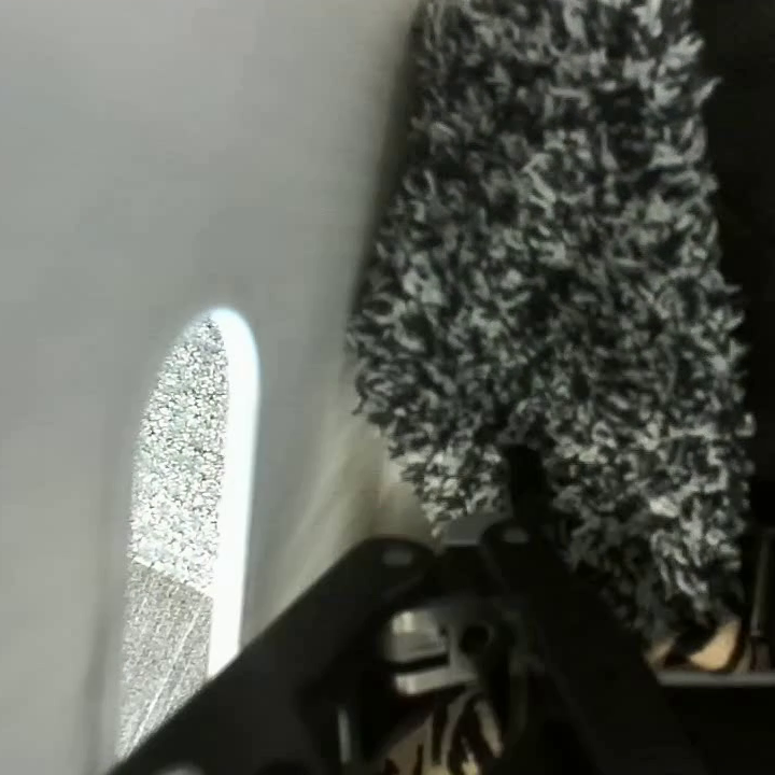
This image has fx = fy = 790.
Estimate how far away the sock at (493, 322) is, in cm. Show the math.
Physical size ≈ 6.6 cm
Opposite edges: (349, 322), (741, 322)
Size in the image = 741 - 349 = 392 px
Distance from the camera = focal length × physical size / size in the image = 790 × 6.6 / 392 = 13.3 cm
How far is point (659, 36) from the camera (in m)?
0.118
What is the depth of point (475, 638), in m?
0.120
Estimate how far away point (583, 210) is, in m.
0.126
